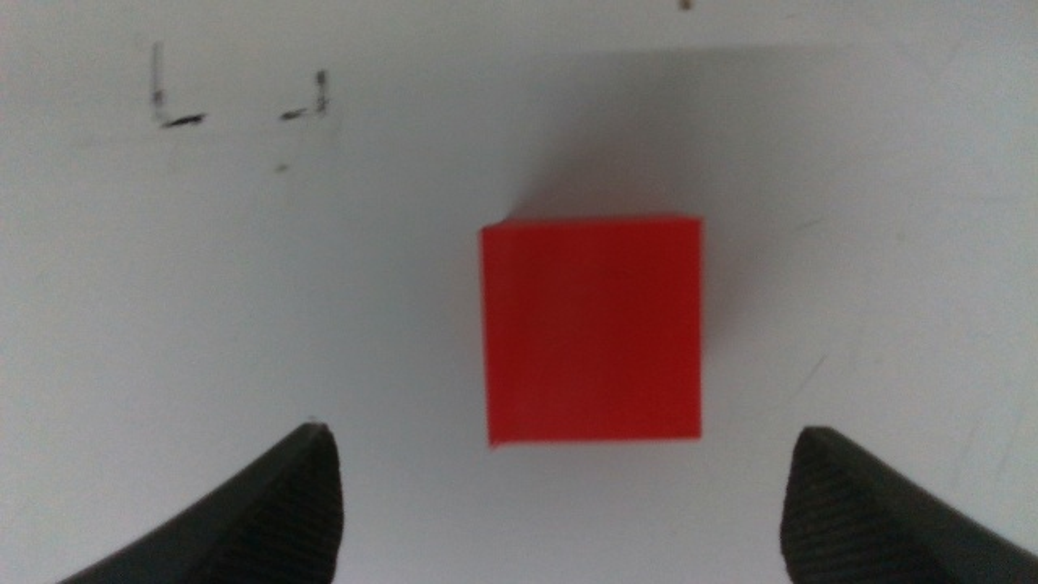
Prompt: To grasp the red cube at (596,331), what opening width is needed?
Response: About 5.0 cm.

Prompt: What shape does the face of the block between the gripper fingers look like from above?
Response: Roughly square

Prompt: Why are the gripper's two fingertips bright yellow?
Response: They aren't yellow; they're black.

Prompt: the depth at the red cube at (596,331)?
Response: About 16.7 cm.

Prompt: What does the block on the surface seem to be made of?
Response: It looks like smooth plastic or painted material, though the photo doesn't make it certain.

